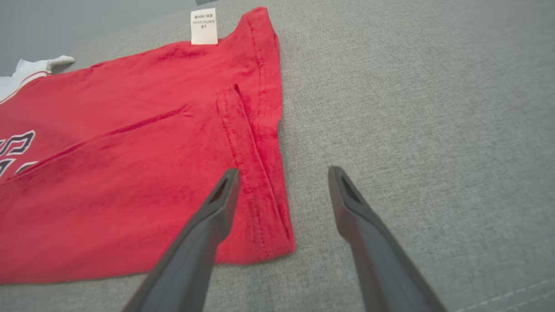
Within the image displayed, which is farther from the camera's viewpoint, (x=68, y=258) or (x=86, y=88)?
(x=86, y=88)

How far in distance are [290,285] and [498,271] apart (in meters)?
0.096

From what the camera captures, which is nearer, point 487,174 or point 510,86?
point 487,174

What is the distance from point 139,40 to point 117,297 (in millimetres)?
291

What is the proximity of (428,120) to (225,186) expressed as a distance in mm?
131

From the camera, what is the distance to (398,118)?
0.144m

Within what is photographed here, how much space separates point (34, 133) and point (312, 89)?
0.814 ft

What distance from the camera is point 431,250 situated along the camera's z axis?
0.105 meters

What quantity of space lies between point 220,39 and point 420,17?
190 mm

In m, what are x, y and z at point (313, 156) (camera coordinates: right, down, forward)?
(0.022, 0.000, 0.138)

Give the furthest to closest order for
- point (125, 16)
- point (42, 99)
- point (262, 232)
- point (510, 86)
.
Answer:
point (125, 16) → point (42, 99) → point (510, 86) → point (262, 232)

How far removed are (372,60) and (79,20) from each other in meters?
0.815

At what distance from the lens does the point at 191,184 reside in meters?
0.130

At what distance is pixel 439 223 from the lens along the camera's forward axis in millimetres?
110

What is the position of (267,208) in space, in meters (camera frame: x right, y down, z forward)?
(-0.005, 0.028, 0.117)

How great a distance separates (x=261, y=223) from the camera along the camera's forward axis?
115 millimetres

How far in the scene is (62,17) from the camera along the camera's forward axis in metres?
0.578

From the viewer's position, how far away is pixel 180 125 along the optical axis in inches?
5.90

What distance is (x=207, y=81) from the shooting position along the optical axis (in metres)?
0.186

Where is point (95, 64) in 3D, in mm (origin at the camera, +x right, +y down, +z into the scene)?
(-198, -99, 234)

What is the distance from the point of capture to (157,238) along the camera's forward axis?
120 mm

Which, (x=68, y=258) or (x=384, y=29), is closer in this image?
(x=68, y=258)

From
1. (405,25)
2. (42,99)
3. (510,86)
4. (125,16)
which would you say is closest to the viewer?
(510,86)
